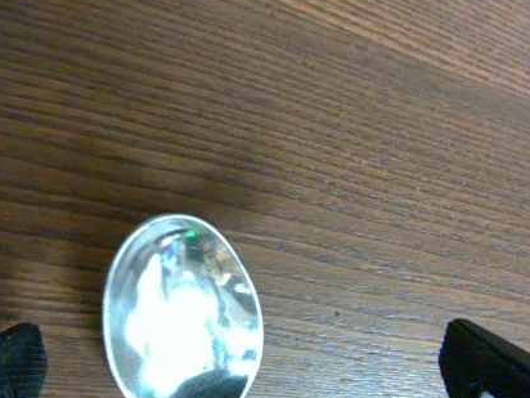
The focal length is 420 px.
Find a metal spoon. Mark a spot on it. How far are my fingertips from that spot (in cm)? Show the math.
Where the fingertips would meet: pixel (241, 344), depth ~ 9.5 cm
Metal spoon: pixel (183, 312), depth ~ 10.9 cm
Ahead = object depth - fingertip depth = 10.9 - 9.5 = 1.4 cm
Right of the fingertips ~ -1.5 cm
Down from the fingertips ~ -0.4 cm
Distance = sqrt(ahead**2 + right**2 + down**2) = sqrt(1.4**2 + (-1.5)**2 + (-0.4)**2) = 2.1 cm
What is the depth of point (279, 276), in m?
0.13
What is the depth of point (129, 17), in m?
0.12
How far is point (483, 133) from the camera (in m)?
0.15
